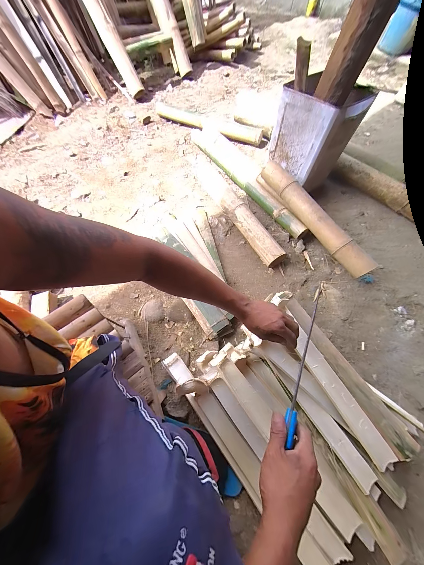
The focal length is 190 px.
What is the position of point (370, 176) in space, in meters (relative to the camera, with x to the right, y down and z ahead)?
(0.767, -0.517, 0.931)

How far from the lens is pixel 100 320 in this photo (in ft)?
1.643

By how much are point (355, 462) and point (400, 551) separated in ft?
0.480

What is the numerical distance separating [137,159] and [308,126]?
2.966 feet

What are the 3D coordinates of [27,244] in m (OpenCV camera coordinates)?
(-0.138, -0.029, 0.142)

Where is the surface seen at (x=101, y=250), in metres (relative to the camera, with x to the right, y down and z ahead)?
(-0.122, -0.036, 0.210)

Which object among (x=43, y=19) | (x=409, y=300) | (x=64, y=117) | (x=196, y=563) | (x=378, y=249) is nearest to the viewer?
(x=196, y=563)

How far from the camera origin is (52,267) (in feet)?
0.557

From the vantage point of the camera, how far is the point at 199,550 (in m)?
0.146

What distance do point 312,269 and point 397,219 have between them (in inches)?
22.57

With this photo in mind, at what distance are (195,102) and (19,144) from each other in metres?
1.334

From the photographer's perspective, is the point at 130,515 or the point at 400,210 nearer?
the point at 130,515

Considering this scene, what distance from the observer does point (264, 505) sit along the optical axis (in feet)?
0.769

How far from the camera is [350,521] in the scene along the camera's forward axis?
0.428 m

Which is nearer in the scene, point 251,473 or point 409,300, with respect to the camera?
point 251,473

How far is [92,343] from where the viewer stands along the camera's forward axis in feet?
1.330

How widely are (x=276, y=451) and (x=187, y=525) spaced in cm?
16.6

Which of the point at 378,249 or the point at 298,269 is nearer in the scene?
the point at 298,269

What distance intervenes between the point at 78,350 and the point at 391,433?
0.743m

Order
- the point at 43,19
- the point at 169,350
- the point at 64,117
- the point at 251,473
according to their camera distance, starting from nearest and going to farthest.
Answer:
the point at 251,473 → the point at 169,350 → the point at 43,19 → the point at 64,117

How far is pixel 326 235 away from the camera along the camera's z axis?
717 millimetres

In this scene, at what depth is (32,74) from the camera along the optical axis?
1.121 meters

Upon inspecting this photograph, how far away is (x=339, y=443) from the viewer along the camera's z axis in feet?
1.575
